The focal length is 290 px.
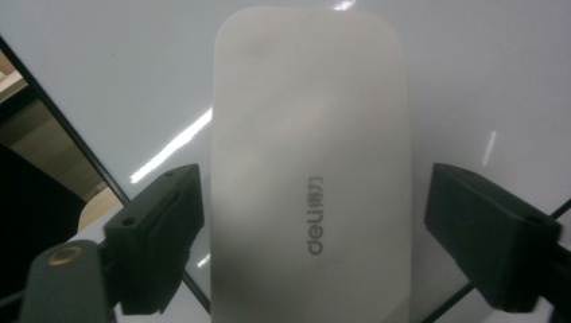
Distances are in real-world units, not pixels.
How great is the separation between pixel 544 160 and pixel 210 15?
14.7 centimetres

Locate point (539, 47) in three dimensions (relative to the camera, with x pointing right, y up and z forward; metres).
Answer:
(0.104, 0.047, 0.119)

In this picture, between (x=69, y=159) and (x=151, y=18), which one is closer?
(x=151, y=18)

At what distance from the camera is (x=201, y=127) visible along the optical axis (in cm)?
11.3

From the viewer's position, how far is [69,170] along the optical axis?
1.378 meters

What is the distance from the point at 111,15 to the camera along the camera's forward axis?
0.111m

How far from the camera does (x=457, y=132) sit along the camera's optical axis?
0.384 ft

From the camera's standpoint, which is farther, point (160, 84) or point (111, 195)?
point (111, 195)

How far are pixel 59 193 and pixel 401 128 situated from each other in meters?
1.308

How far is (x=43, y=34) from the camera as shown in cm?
11.0

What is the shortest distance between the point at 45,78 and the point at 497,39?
17.9 cm

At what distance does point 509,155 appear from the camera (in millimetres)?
119

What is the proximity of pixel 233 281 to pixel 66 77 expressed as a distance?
0.323 feet

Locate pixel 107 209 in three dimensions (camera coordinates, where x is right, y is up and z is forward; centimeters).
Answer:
(-22.6, -6.0, 36.7)

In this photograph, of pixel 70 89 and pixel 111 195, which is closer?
pixel 70 89

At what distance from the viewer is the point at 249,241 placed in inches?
3.45

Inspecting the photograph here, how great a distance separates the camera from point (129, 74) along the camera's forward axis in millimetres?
111

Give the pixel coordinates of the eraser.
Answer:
[310,175]
